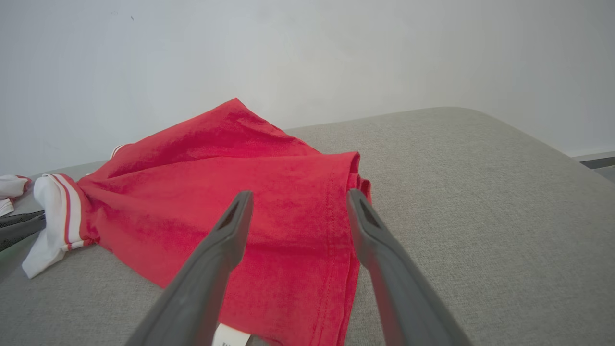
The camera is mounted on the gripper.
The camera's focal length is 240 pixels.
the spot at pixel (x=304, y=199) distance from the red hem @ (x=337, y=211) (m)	0.032
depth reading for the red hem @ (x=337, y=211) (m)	0.185
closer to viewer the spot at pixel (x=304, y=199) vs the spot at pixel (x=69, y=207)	spot at pixel (x=304, y=199)
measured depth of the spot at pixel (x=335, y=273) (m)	0.185
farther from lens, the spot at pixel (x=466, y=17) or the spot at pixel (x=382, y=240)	spot at pixel (x=466, y=17)
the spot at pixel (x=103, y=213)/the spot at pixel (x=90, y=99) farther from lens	spot at pixel (x=90, y=99)
